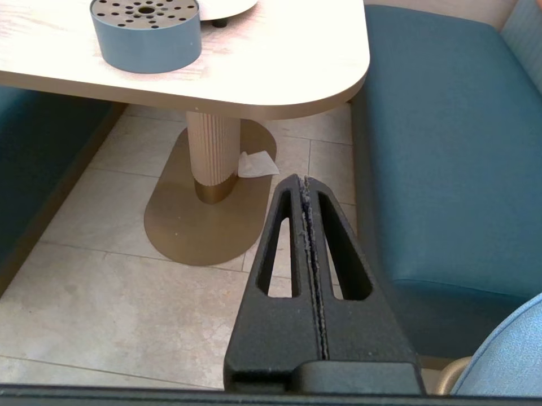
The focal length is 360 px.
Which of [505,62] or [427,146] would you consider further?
[505,62]

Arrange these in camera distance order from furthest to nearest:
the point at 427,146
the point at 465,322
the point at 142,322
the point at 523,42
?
the point at 523,42 > the point at 142,322 > the point at 427,146 > the point at 465,322

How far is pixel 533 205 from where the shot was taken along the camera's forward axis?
73.7cm

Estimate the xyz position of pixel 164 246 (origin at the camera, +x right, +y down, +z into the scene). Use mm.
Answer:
(-329, 135, 1123)

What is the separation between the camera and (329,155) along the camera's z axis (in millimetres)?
1468

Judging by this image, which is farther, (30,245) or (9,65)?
(30,245)

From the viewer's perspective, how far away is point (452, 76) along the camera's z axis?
1.036 meters

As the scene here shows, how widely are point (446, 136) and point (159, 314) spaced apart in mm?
867

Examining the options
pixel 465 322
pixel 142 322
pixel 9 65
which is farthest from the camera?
pixel 142 322

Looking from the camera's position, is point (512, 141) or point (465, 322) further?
point (512, 141)

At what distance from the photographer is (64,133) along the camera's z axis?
1088 millimetres

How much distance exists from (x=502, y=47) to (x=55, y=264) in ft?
5.091

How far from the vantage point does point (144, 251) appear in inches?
43.52

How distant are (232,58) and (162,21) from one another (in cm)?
9.0

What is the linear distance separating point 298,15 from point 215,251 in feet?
2.490

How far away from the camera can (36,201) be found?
40.25 inches

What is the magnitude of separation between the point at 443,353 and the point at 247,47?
76.6cm

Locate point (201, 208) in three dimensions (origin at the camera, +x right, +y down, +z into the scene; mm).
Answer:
(-232, 21, 1225)

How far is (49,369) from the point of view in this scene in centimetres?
88.9

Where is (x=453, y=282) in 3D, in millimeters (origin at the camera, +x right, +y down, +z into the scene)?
(315, 138, 626)

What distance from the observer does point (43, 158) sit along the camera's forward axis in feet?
3.315

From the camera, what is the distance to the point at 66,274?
1.034 m

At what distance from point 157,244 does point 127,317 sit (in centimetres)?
23.7
